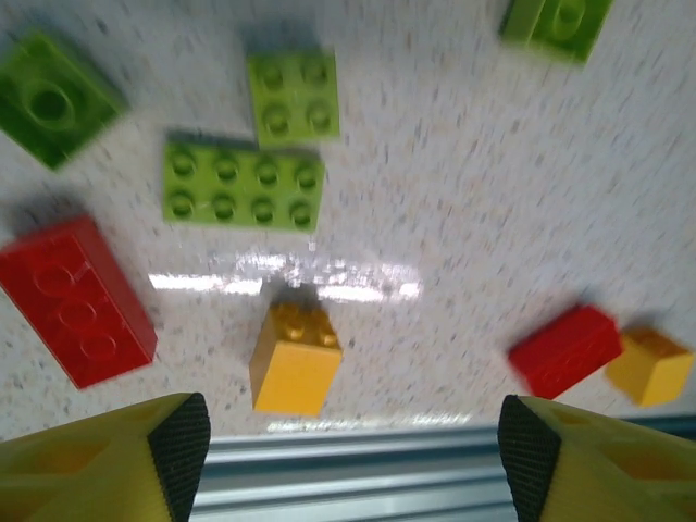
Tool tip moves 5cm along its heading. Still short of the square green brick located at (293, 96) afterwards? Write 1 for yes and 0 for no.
1
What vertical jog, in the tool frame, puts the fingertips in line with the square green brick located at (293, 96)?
Up by 0.056m
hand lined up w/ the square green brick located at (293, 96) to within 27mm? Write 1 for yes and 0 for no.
0
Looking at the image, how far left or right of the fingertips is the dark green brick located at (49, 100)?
Left by 0.098m
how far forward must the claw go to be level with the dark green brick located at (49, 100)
0.074m
